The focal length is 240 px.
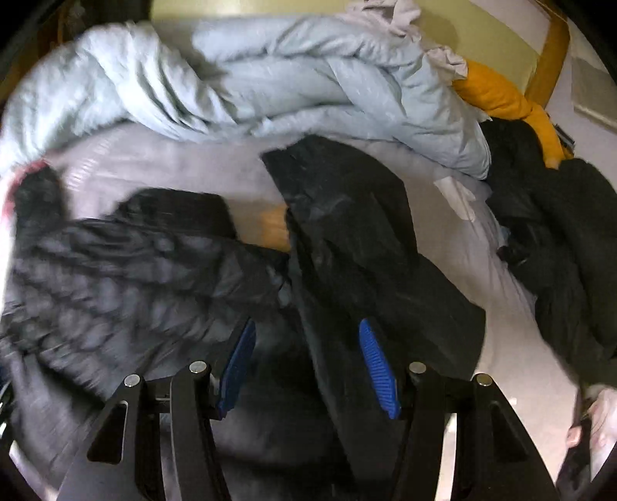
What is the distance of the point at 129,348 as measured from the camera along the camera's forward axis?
15.4 cm

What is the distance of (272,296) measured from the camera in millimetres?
200

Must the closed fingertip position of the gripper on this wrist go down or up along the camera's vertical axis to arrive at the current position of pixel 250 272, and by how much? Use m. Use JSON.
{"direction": "up", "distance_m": 0.024}

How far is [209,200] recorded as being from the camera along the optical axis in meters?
0.248

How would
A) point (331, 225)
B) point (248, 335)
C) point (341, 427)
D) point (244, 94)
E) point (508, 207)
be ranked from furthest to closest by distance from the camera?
point (244, 94) → point (508, 207) → point (331, 225) → point (341, 427) → point (248, 335)

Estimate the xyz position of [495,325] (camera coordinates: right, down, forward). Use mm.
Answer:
(250, 88, 232)

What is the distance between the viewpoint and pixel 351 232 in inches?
8.55

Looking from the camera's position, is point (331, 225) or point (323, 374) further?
point (331, 225)

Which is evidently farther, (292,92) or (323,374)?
(292,92)

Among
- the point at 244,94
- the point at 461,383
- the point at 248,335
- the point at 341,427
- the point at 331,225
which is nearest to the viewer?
the point at 461,383

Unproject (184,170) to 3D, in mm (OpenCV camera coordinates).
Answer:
(-197, -141, 322)

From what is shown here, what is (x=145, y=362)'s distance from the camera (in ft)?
0.491

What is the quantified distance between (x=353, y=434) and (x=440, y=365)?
0.309ft

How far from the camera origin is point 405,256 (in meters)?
0.225

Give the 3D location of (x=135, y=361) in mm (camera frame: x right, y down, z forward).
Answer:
(-146, 87, 149)

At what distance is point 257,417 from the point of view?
0.143m

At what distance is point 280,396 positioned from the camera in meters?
0.156

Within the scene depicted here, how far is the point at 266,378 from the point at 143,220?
20.2 centimetres

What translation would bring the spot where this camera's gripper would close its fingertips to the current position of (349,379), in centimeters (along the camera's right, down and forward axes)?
(2.6, 4.0, 0.8)

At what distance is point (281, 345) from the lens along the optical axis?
0.178 meters

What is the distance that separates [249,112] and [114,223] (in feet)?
0.996

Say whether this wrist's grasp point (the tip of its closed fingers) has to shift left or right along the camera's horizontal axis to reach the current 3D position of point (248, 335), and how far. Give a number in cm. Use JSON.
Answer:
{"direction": "left", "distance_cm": 2.8}

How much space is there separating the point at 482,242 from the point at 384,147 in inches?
10.83

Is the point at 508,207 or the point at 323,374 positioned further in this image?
the point at 508,207

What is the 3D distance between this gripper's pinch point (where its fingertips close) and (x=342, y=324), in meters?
0.045

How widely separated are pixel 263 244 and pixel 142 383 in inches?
8.27

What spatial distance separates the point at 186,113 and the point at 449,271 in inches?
19.57
